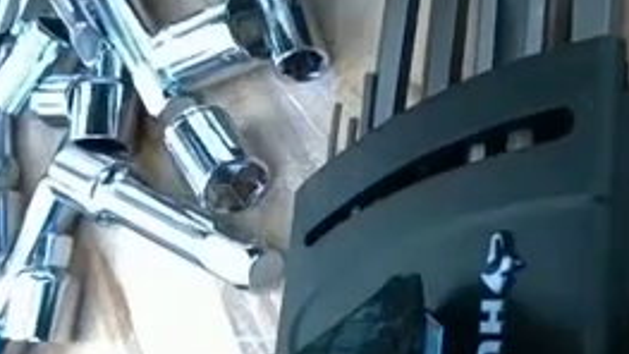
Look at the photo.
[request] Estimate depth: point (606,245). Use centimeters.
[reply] Estimated at 9 centimeters.
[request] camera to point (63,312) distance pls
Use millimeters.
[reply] About 201 millimeters.
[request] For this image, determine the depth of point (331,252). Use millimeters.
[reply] It's about 128 millimeters away.
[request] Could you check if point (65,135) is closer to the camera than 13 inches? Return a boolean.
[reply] true
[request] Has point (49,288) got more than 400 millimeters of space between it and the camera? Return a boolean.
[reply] false
